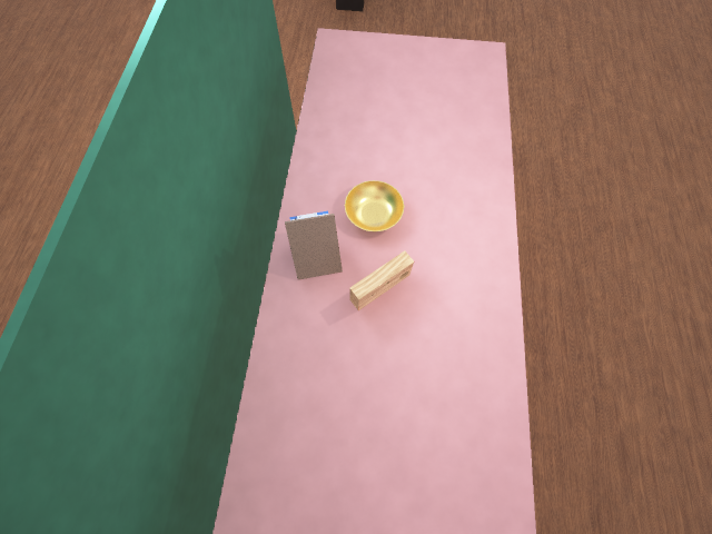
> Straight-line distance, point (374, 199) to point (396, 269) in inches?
12.0
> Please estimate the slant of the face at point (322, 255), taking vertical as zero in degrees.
30
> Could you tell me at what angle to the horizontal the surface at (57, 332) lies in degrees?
90
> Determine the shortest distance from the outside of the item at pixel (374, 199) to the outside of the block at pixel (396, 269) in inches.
4.1
